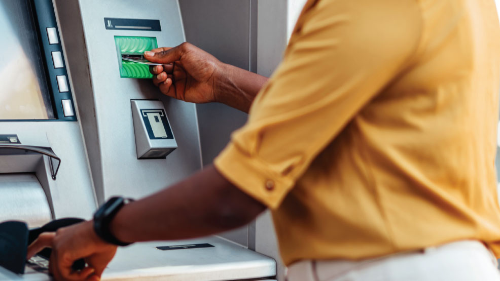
In this image, the depth of the black smartwatch is roughly 1.28 meters.
Straight-line distance, the black smartwatch at 107,218 to the spot at pixel 55,197: 0.44 meters.
Of the two, the spot at pixel 326,193 and the spot at pixel 55,197, the farther is the spot at pixel 55,197.
The actual distance between the spot at pixel 326,193 and the spot at pixel 36,9 is close to 0.79 meters.
The spot at pixel 36,9 lies at roughly 1.79 meters from the camera.
The spot at pixel 136,148 has a depth from the camera of 1.79 meters.
